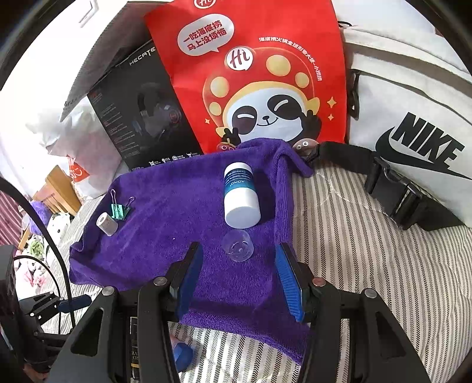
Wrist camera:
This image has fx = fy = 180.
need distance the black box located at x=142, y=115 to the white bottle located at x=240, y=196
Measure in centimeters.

24.1

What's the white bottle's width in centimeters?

3.4

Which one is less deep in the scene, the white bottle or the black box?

white bottle

